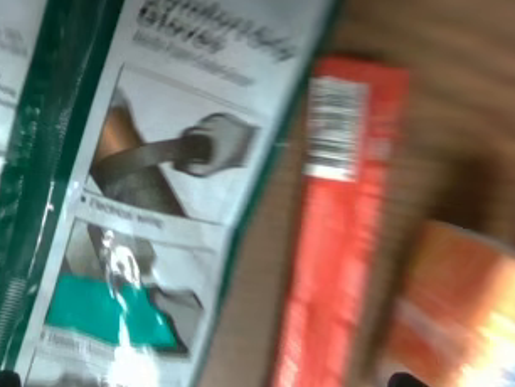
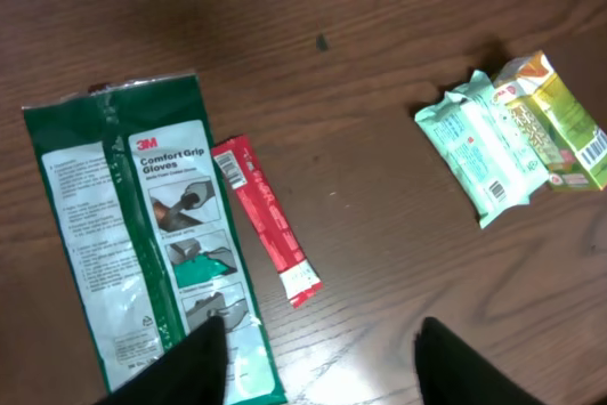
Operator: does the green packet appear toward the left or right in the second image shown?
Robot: Left
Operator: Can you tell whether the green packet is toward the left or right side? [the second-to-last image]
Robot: Left
